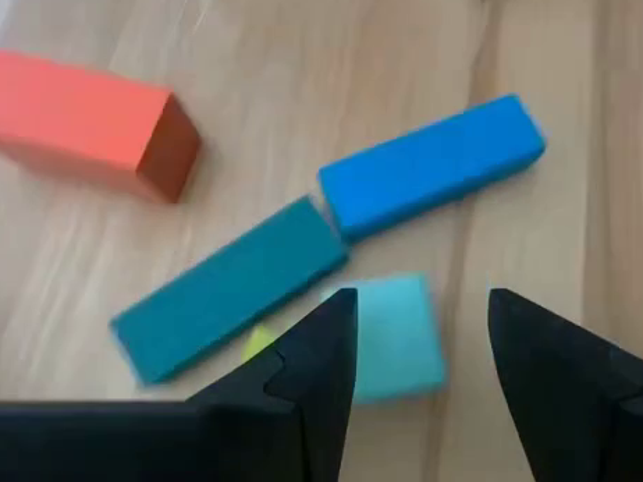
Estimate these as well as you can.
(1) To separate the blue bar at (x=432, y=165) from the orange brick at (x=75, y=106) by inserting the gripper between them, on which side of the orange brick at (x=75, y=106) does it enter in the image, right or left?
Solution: right
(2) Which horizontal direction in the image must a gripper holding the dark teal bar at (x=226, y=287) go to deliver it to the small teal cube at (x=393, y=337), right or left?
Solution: right
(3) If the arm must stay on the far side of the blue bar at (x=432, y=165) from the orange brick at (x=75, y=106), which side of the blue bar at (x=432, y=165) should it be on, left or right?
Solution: right
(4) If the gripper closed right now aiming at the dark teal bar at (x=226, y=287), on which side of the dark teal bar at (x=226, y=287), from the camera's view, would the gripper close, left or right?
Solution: right
